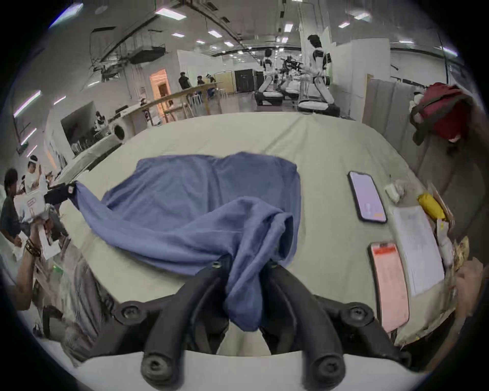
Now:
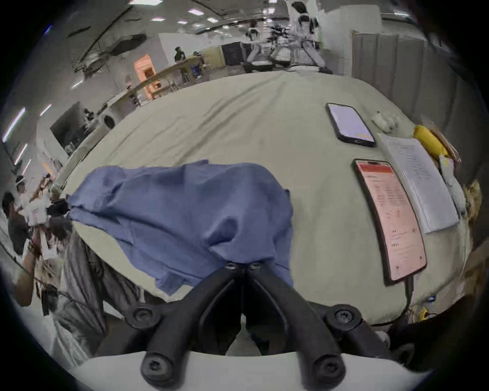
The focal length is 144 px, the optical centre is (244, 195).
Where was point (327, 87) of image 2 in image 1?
[345, 144]
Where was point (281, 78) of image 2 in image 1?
[300, 125]
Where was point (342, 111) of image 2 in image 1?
[361, 181]
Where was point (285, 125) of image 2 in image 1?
[315, 201]
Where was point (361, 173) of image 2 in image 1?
[373, 257]
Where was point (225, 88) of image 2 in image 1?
[247, 131]
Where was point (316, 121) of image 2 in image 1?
[341, 195]
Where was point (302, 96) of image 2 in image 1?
[325, 158]
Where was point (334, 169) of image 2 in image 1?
[354, 253]
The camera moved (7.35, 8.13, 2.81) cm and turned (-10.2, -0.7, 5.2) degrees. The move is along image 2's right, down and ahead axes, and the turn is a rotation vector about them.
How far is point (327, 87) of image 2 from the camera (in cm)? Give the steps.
In image 1: (345, 144)
Lens distortion: too large to triangulate
Depth by eye ~ 37.4 cm
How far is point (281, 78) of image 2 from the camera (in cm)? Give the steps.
In image 1: (300, 125)
Lens distortion: too large to triangulate
Depth by eye ~ 50.6 cm
